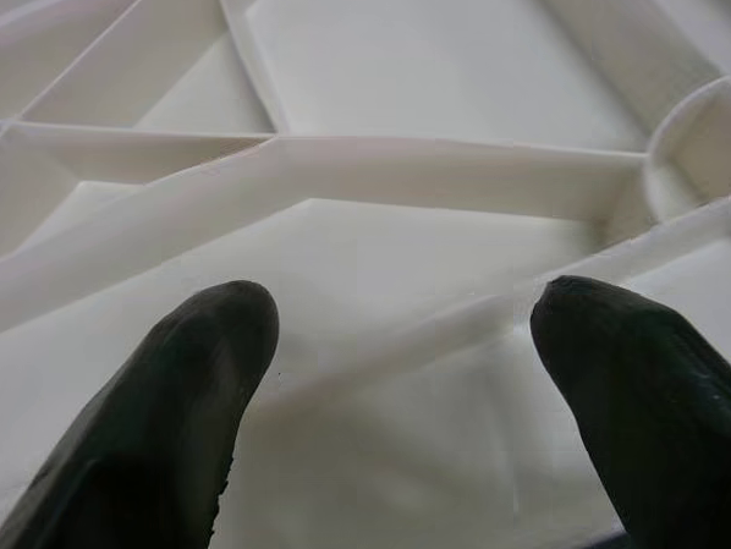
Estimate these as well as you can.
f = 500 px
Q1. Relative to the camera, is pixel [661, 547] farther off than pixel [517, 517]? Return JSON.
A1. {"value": false}

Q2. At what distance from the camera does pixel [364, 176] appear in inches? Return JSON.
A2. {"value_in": 5.9}

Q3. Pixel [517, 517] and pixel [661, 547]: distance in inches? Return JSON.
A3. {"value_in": 2.0}

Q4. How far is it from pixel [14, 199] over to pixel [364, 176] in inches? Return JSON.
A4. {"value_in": 4.7}

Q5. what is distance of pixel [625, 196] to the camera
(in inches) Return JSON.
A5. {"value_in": 5.4}

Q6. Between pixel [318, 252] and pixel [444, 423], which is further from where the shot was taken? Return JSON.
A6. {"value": "pixel [318, 252]"}

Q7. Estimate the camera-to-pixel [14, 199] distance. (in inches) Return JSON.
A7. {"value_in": 6.5}

